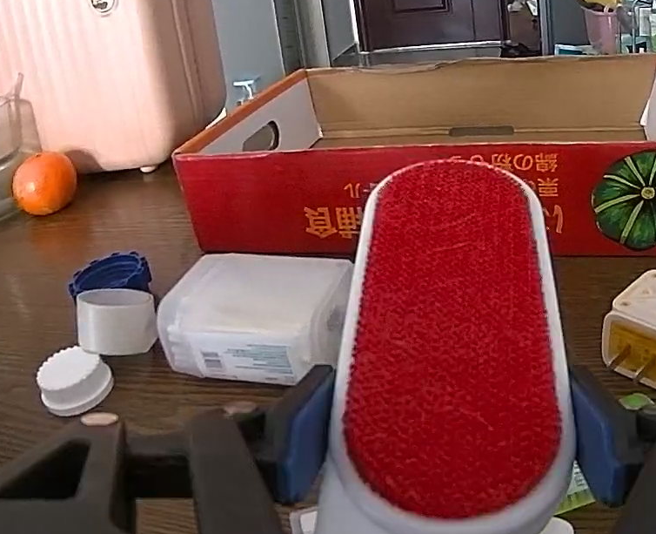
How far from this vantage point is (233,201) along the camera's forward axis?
398 mm

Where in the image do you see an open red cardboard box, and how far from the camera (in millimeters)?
[261,200], 391 millimeters

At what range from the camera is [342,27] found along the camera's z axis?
4334 mm

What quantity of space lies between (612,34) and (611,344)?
2.390m

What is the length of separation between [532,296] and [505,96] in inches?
16.58

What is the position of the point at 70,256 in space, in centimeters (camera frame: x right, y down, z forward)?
(-19.9, -0.6, 47.0)

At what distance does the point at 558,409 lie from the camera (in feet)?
0.377

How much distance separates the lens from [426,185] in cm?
17.5

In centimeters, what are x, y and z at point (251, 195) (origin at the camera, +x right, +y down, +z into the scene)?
(-4.7, -4.3, 39.1)

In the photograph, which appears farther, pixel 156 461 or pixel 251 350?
pixel 251 350

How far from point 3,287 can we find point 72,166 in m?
0.165

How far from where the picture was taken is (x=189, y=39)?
0.580 metres

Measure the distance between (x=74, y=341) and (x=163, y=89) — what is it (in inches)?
10.95

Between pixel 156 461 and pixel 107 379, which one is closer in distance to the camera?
pixel 156 461

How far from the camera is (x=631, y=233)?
1.052ft

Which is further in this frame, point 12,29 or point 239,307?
point 12,29

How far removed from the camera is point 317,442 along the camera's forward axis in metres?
0.113

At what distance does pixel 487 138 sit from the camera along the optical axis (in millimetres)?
533

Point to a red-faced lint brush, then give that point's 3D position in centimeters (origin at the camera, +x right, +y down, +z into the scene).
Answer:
(451, 348), at (2.5, 1.7, 13.0)
